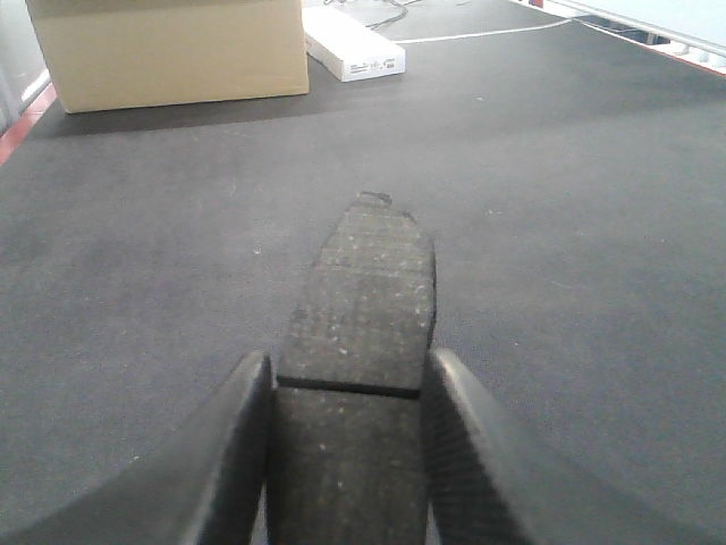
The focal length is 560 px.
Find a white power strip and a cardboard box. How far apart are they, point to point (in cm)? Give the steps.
White power strip: pixel (354, 51), depth ≈ 113.3 cm
Cardboard box: pixel (117, 53), depth ≈ 97.3 cm
Gap across the image ≈ 41.4 cm
Depth gap = 113.3 - 97.3 = 16.0 cm
Distance = sqrt(gap across the image^2 + depth gap^2) = sqrt(41.4^2 + 16.0^2) = 44.4 cm
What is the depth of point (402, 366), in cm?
12.2
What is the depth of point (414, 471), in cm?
11.4
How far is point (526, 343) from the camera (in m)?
0.465
